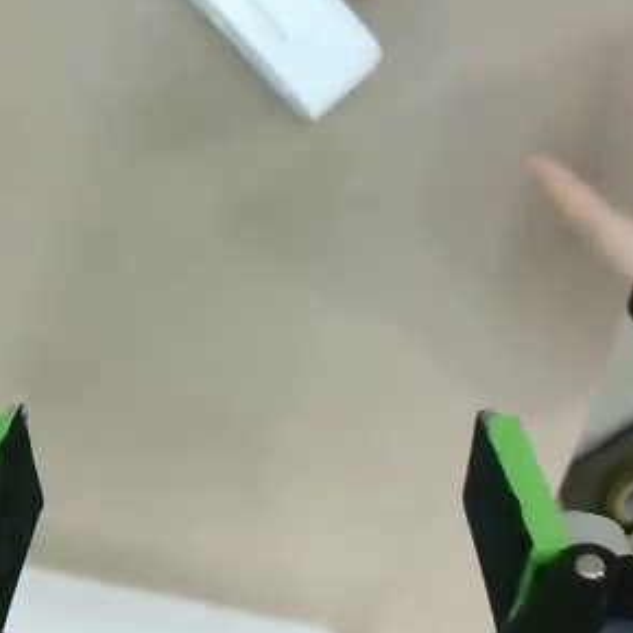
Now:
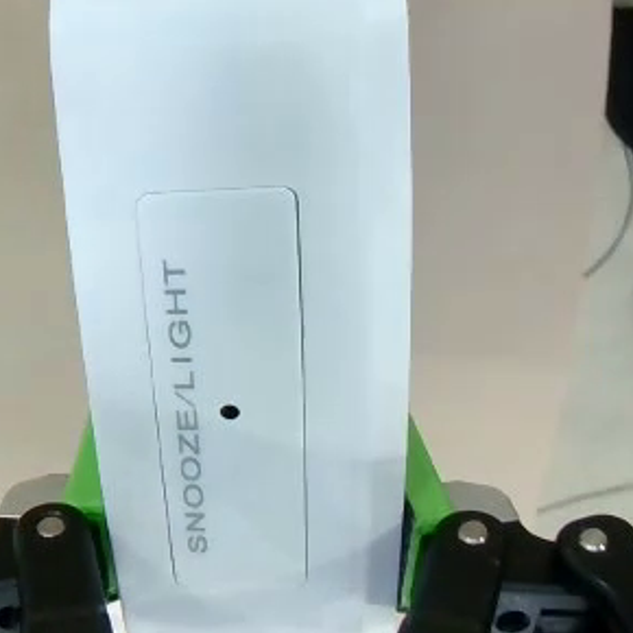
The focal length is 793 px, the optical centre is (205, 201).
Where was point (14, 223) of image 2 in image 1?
[150, 179]
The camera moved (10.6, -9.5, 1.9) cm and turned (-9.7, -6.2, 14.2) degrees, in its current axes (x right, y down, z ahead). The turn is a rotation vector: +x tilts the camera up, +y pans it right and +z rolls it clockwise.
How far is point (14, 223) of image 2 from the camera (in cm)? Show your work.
Same point in image 1: (150, 179)
Lens distortion: small
Without the rotation = (150, 179) rotated by (9.7, 6.2, -14.2) degrees = (214, 48)
Parallax in x = 214 - 14 = 200 px
Pixels from centre = 214 - 205 = 9 px
Depth = (focal length * move right - pixels from centre * move ahead) / parallax = (793 * 10.6 - 9 * 1.9) / 200 = (8405.8 - 17.1) / 200 = 8388.7 / 200 = 41.9 cm
